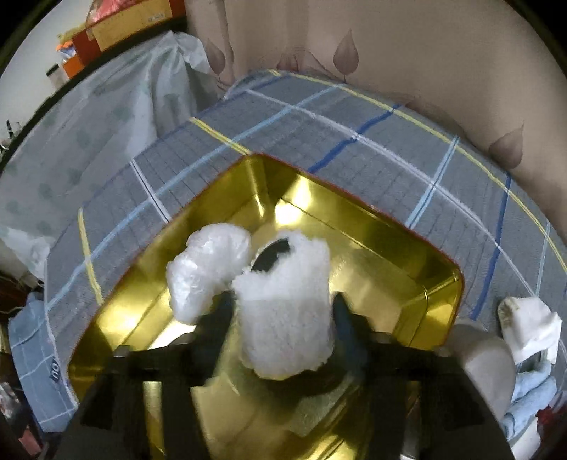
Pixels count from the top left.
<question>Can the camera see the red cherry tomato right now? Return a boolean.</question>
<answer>false</answer>
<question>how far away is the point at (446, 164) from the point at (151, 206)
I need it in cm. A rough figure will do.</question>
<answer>34 centimetres</answer>
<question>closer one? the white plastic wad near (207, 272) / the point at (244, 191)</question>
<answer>the white plastic wad near (207, 272)</answer>
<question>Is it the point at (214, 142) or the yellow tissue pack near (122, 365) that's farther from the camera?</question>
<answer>no yellow tissue pack in this image</answer>
